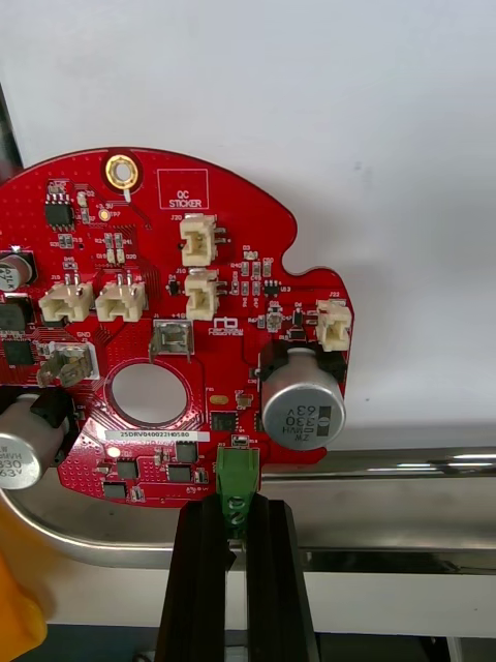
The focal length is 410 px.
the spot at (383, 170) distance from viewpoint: 10 centimeters
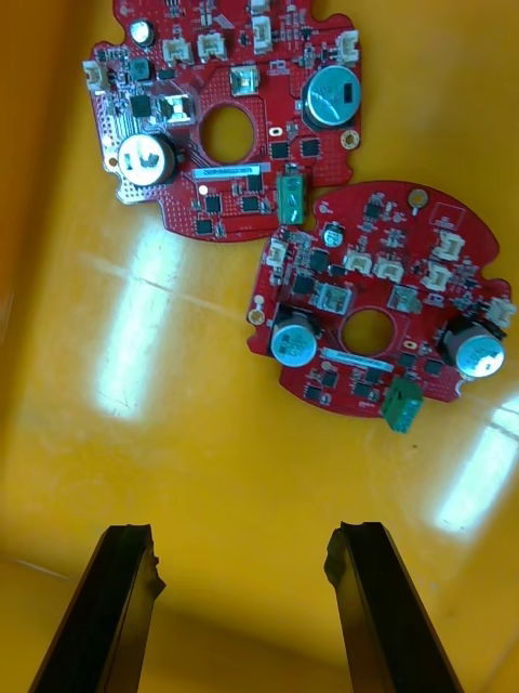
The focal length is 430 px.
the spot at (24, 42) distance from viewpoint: 14 centimeters
